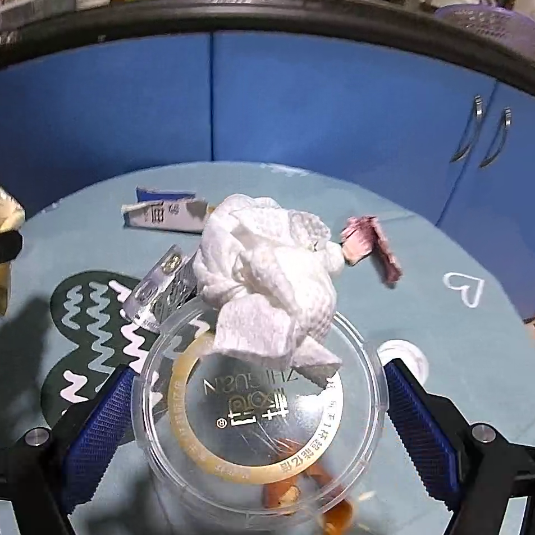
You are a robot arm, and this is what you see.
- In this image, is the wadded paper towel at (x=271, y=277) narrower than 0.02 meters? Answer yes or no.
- no
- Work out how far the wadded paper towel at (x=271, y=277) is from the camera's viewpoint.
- ~9.3 centimeters
